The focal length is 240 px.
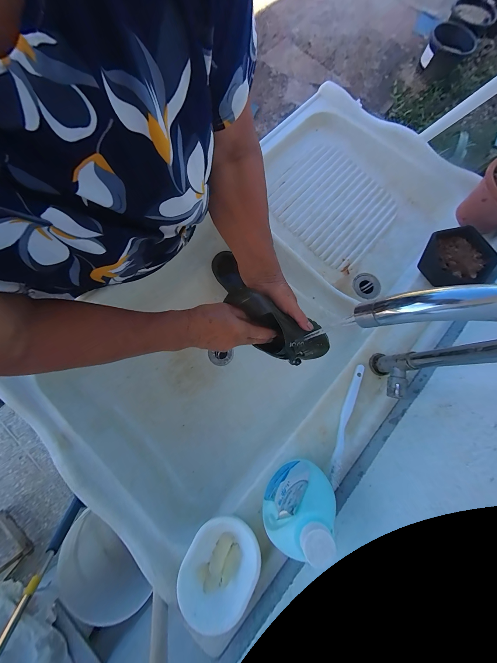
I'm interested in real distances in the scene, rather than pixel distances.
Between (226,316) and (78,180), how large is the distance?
0.221 m

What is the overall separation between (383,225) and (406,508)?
23.80 inches

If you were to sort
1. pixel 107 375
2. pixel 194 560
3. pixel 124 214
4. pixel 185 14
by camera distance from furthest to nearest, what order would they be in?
pixel 107 375 → pixel 194 560 → pixel 124 214 → pixel 185 14

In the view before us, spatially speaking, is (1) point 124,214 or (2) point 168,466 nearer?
(1) point 124,214

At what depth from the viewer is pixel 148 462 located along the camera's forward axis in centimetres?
51.3

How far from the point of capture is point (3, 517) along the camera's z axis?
3.459 feet

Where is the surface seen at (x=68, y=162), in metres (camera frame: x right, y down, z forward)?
(-0.121, -0.113, 0.151)

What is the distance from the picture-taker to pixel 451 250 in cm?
47.0

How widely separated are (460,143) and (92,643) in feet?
6.975

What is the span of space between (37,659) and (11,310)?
951mm

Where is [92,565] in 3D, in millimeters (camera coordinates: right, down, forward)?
(-501, 739, 813)

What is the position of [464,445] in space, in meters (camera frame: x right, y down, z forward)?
(0.236, 0.122, 0.279)

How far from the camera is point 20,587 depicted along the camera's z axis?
27.05 inches

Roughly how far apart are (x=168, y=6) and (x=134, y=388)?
623mm

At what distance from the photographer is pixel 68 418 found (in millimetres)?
441

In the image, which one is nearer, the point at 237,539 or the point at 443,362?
the point at 443,362

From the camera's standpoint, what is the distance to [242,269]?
0.392 metres

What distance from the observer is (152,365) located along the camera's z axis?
0.654 m

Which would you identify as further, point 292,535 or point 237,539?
point 237,539

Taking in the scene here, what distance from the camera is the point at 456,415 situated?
0.314 meters

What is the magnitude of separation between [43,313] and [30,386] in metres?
0.280

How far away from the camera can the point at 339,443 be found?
0.421m

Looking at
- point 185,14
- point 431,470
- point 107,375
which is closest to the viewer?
point 185,14
